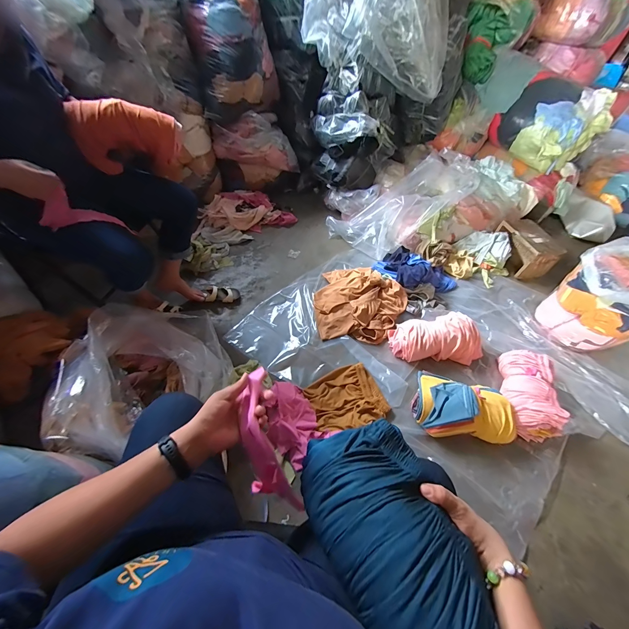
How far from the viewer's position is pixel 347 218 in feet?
5.792

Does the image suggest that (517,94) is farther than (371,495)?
Yes

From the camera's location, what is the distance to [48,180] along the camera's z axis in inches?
28.53

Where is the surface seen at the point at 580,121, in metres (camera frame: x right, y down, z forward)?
(1.521, -1.104, 1.610)

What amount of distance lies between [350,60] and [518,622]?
2.156 meters

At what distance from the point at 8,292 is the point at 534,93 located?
109.08 inches

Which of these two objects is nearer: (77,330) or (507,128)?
(77,330)

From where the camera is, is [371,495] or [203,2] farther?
[203,2]

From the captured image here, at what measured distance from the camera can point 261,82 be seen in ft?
5.253

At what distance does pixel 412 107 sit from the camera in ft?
5.852

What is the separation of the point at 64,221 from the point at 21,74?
333 mm

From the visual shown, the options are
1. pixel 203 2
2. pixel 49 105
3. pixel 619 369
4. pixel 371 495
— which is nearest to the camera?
pixel 371 495

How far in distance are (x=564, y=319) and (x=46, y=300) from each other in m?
2.285

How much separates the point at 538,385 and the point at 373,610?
1058 mm

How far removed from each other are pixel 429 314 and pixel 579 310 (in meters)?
0.628

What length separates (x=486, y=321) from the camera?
4.546 ft

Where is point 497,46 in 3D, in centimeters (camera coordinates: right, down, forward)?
(119.5, -174.6, 183.5)

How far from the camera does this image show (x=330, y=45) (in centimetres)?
156.9

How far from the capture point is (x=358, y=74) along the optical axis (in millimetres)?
1553

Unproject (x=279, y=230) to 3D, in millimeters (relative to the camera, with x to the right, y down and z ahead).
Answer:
(-215, -513, 1722)

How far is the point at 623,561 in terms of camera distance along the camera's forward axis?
2.835ft

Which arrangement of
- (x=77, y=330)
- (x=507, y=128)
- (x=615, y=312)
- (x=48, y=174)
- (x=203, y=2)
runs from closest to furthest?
(x=48, y=174) < (x=77, y=330) < (x=615, y=312) < (x=203, y=2) < (x=507, y=128)

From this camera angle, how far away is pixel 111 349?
0.975 m
